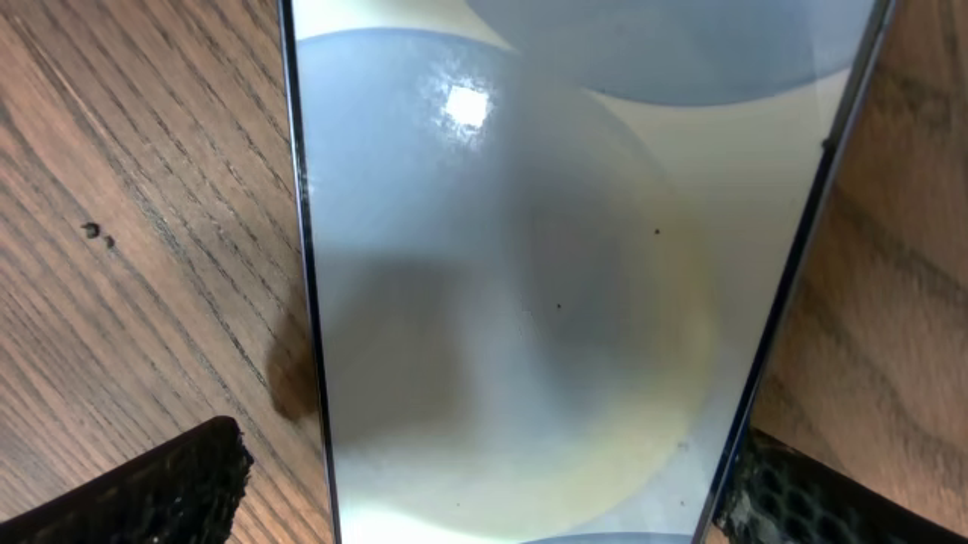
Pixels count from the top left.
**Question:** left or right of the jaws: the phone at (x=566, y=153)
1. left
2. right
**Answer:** 2. right

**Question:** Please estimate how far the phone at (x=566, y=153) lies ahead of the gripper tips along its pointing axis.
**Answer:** 0.007 metres.

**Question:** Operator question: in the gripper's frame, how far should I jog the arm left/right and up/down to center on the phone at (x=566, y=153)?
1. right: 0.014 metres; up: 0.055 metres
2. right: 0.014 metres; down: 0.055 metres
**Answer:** 1. right: 0.014 metres; up: 0.055 metres

